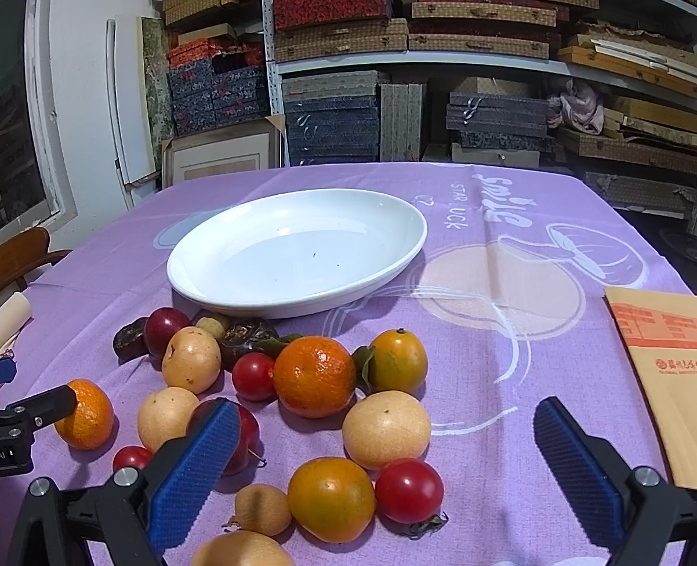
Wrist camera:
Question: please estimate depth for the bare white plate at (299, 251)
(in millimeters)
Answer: About 368 mm.

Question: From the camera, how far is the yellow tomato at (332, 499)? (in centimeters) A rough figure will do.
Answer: About 12 cm.

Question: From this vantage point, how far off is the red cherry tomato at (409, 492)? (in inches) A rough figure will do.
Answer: About 5 in.

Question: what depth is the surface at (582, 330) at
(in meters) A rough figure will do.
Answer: About 0.23 m.

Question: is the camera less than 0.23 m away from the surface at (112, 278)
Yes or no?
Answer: No.

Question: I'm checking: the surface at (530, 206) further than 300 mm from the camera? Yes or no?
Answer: Yes.

